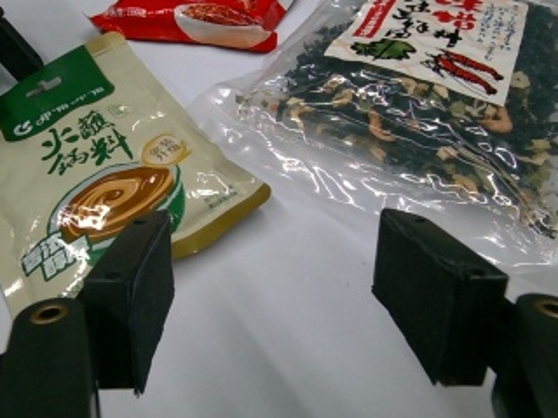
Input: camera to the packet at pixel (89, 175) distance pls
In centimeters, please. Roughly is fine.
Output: It's 19cm away.
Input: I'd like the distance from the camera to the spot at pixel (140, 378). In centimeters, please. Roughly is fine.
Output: It's roughly 7cm from the lens.
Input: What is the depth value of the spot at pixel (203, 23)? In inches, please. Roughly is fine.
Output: About 11in.
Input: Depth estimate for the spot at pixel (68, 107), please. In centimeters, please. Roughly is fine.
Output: That's 22cm.
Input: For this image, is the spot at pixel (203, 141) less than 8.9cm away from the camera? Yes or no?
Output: no
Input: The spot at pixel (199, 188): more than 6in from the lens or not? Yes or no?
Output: yes
